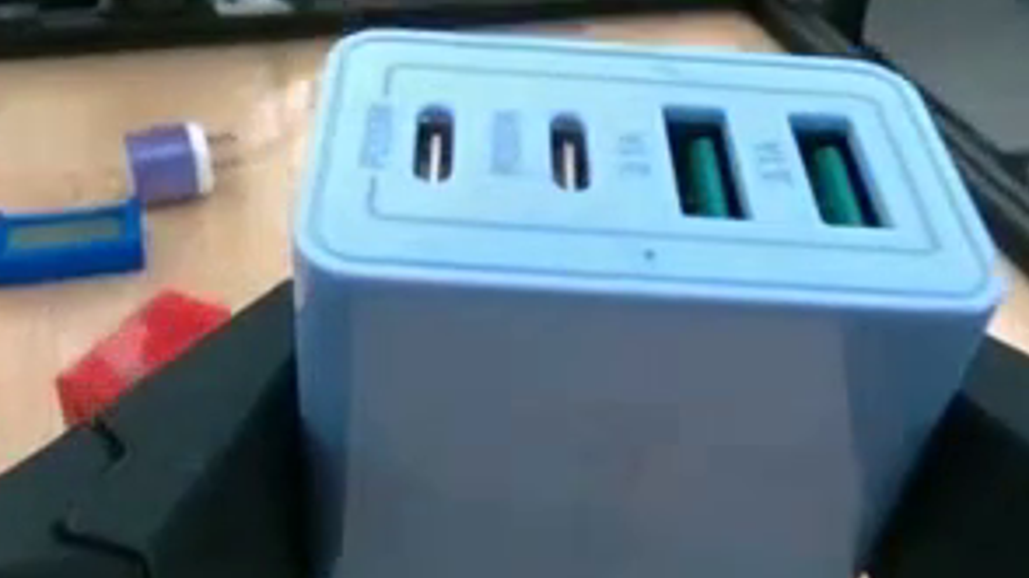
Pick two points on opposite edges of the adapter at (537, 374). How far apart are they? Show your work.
True span ≈ 4.3 cm
Opposite edges: (298, 361), (948, 397)
Apparent span = √((948 − 298)² + (397 − 361)²) = 651 px
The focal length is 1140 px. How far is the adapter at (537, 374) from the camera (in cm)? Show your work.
Depth = focal length × true span ÷ apparent span = 1140 × 4.3 ÷ 651 = 7.5 cm
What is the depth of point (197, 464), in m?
0.07
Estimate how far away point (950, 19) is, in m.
2.92
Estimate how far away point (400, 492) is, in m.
0.08
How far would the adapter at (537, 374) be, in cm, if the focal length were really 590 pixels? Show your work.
Depth = focal length × true span ÷ apparent span = 590 × 4.3 ÷ 651 = 3.9 cm
